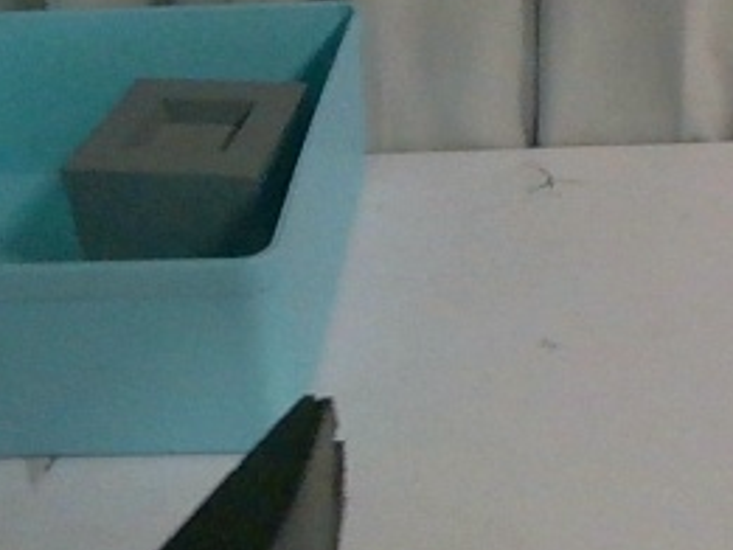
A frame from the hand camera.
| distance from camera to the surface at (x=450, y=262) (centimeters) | 57.1 |
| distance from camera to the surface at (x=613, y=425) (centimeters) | 46.8 |
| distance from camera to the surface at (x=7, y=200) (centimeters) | 65.3 |
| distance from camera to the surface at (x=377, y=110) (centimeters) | 63.5 |
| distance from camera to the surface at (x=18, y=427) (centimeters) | 47.5 |
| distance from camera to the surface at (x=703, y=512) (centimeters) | 42.7 |
